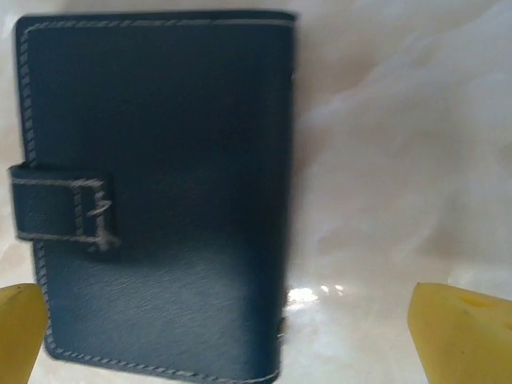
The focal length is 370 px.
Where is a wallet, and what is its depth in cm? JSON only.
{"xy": [151, 183], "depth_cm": 10.0}
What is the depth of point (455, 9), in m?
0.095
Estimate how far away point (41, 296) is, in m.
0.093
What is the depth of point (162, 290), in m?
0.105
